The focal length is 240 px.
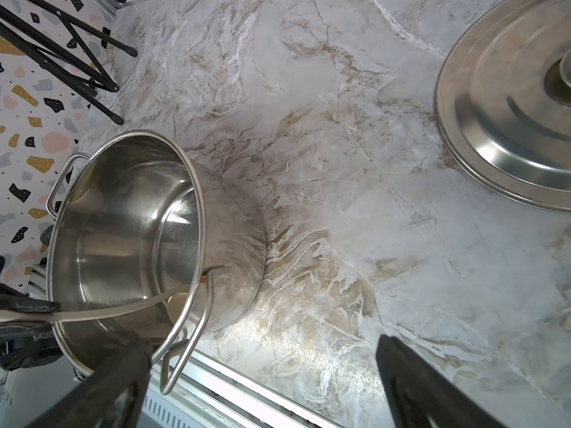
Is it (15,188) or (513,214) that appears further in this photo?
(15,188)

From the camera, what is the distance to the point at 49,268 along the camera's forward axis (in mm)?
311

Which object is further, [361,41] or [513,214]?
[361,41]

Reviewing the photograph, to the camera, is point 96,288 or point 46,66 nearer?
point 96,288

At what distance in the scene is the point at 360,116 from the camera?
36.2 centimetres

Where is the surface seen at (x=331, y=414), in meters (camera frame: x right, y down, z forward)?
(0.058, 0.241, 0.315)

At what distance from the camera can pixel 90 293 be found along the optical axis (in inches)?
13.63

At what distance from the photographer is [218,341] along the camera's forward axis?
38.2 cm

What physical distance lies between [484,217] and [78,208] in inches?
21.33

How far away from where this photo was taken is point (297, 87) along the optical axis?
1.332 feet

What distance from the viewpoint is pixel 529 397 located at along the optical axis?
0.848 feet

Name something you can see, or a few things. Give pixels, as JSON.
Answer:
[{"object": "cream-white spoon", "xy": [107, 311]}]

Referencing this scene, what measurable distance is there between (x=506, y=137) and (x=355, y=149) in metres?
0.161

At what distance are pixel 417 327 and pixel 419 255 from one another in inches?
3.13

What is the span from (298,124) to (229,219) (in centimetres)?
20.8

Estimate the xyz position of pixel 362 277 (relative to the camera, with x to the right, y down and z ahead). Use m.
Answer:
(0.099, 0.078, 0.326)

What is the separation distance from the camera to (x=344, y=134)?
36.5 centimetres

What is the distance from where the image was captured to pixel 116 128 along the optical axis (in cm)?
56.8
